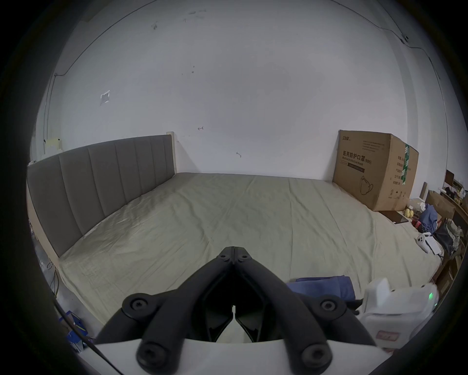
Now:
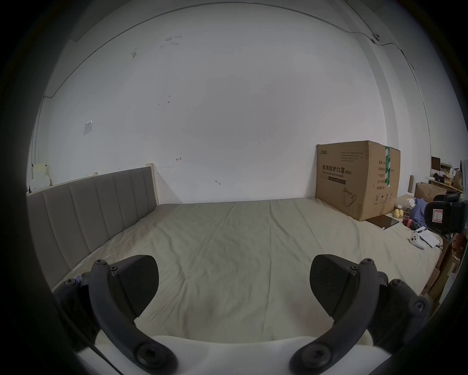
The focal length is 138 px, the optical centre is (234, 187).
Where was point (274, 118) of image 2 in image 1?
[300, 97]
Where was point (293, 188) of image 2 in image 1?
[312, 169]
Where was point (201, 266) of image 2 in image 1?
[224, 231]
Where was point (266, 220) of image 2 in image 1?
[286, 195]
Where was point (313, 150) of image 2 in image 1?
[335, 134]
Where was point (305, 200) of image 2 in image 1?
[322, 183]
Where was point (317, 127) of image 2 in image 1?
[342, 113]
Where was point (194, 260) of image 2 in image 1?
[216, 225]
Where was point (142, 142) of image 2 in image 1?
[163, 110]
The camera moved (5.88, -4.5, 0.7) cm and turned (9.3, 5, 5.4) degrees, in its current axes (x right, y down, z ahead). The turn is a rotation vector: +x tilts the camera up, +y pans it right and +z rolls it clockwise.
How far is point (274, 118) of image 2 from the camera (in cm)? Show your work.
Same point in image 1: (300, 97)
Lens distortion: too large to triangulate
Estimated depth ≈ 105.8 cm
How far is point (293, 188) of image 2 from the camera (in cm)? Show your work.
Same point in image 1: (312, 169)
Lens distortion: too large to triangulate
Estimated depth ≈ 119.6 cm
